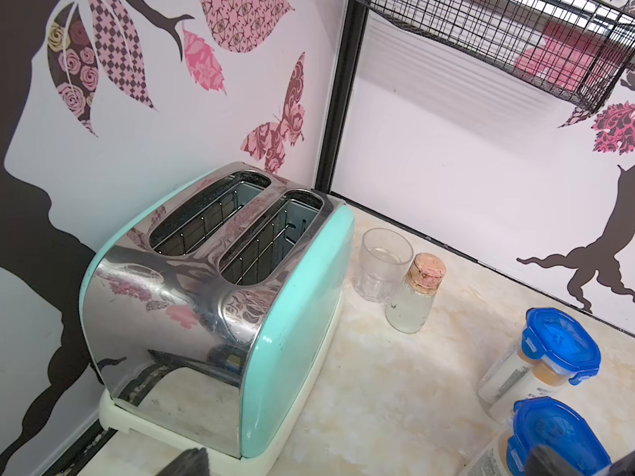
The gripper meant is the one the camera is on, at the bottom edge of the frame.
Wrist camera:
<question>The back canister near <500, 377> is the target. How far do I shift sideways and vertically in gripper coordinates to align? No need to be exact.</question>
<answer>179 millimetres right, then 217 millimetres down</answer>
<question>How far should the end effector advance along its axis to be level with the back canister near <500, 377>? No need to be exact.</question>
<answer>273 millimetres</answer>
